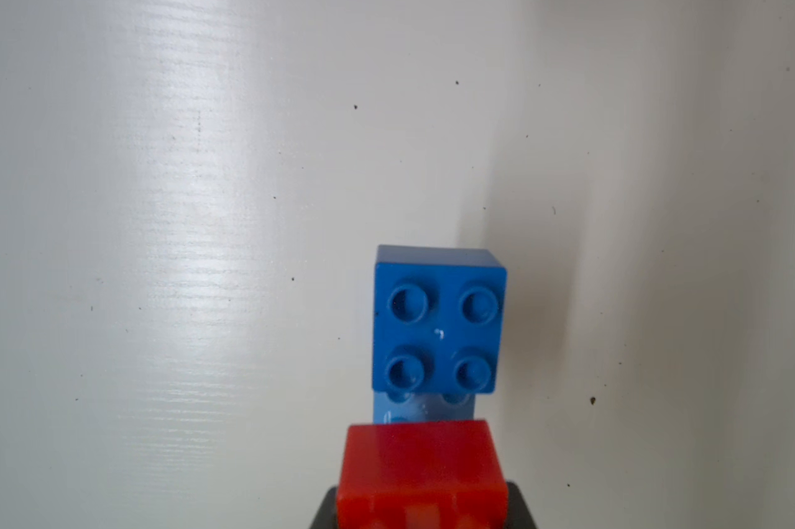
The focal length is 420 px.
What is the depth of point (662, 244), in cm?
20.7
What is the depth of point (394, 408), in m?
0.102
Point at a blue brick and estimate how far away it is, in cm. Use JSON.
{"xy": [440, 288], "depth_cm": 9.5}
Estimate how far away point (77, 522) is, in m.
0.225
